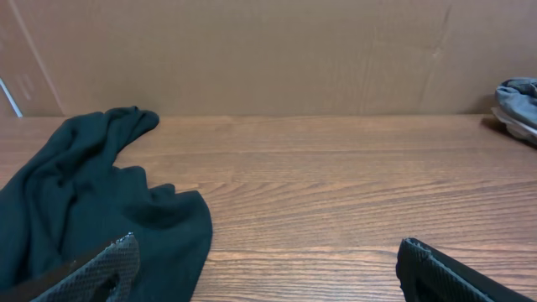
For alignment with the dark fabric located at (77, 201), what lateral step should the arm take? Left by 22.8 centimetres.
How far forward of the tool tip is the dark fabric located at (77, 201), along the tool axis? 19.1 centimetres.
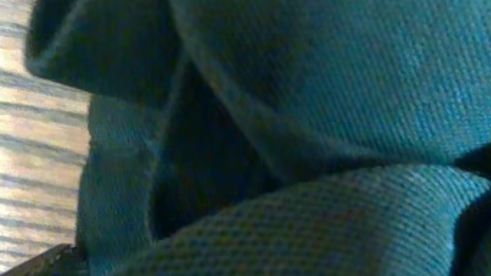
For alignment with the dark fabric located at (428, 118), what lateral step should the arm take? Right by 2.0 centimetres.
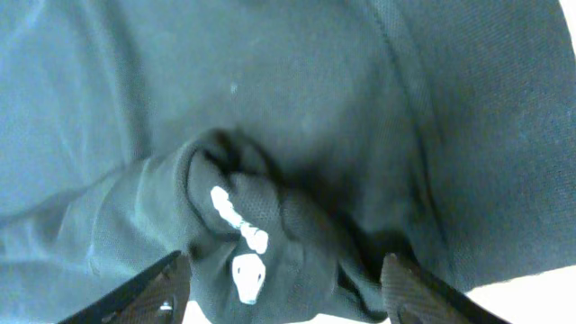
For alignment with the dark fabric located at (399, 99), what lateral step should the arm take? Right by 4.8 centimetres.
